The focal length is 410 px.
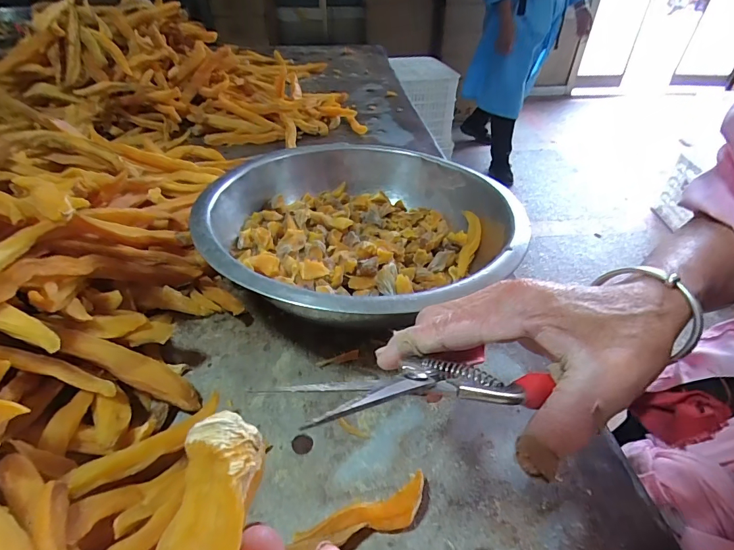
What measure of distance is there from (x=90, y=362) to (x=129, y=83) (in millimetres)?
578

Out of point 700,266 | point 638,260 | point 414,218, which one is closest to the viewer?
point 700,266

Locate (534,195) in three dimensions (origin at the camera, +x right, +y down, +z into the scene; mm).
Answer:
(945, -453, 2290)

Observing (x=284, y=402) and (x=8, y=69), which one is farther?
(x=8, y=69)

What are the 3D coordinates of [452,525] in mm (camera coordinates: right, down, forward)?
(52, 151, 244)

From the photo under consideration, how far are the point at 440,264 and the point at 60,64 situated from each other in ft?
2.44

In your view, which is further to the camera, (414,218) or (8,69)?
(8,69)

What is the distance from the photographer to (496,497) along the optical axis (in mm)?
254

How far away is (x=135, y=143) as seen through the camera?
671 mm

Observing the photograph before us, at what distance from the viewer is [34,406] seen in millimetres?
262

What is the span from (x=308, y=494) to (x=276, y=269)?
162 millimetres

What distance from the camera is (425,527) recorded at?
24.3 centimetres

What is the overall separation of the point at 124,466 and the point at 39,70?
725 mm

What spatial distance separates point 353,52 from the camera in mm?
1248

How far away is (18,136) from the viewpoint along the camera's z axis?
443mm

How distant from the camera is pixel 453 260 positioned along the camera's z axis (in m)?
0.40

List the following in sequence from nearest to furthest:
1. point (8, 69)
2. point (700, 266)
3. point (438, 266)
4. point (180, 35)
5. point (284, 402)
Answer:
point (700, 266), point (284, 402), point (438, 266), point (8, 69), point (180, 35)

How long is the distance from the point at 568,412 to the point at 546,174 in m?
2.62

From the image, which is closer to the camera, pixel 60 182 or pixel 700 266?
pixel 700 266

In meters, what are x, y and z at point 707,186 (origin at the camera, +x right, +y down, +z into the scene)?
(0.248, -0.065, 0.295)

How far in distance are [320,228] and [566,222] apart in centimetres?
194.7

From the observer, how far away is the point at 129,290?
361mm

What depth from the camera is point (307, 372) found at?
13.00 inches
